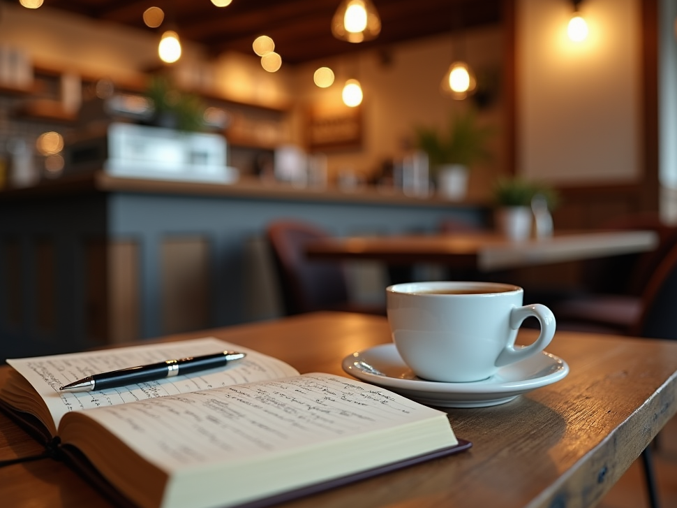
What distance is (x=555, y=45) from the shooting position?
184 inches

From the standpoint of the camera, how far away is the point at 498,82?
601cm

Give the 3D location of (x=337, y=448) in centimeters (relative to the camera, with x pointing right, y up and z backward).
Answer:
(0, -12, -40)

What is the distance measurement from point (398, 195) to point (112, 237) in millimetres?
1807

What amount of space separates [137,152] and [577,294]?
2.03 metres

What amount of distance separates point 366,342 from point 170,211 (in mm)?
1778

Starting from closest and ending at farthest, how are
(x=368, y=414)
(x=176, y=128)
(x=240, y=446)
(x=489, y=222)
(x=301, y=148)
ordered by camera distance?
(x=240, y=446), (x=368, y=414), (x=176, y=128), (x=489, y=222), (x=301, y=148)

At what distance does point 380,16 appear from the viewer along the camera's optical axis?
582cm

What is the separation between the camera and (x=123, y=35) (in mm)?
6078

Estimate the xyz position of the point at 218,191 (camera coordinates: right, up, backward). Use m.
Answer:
(-0.49, 0.26, -2.59)

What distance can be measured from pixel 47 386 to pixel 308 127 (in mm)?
7327

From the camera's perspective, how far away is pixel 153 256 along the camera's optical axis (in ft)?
8.00

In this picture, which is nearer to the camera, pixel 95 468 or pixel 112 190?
pixel 95 468

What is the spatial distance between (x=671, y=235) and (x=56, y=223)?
2.62m

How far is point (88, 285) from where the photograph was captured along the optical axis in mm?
2501

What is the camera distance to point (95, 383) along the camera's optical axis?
0.54 metres

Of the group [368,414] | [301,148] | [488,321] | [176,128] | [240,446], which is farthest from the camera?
[301,148]

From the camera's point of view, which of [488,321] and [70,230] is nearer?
[488,321]

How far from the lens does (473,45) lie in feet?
20.5

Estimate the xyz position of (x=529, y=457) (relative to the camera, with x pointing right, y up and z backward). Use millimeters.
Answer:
(135, -144, -447)

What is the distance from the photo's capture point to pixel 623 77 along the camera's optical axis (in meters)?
4.38

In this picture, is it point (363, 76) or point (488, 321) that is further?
point (363, 76)

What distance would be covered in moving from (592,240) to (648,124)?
2420mm
